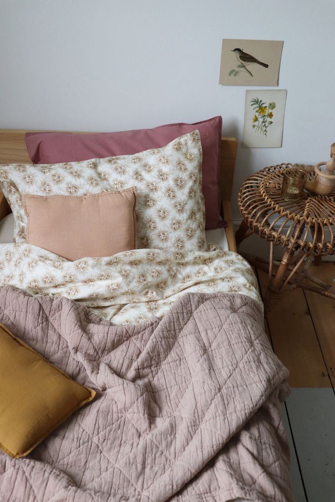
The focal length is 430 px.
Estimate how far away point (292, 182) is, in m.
1.564
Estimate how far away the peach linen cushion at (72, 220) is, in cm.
143.7
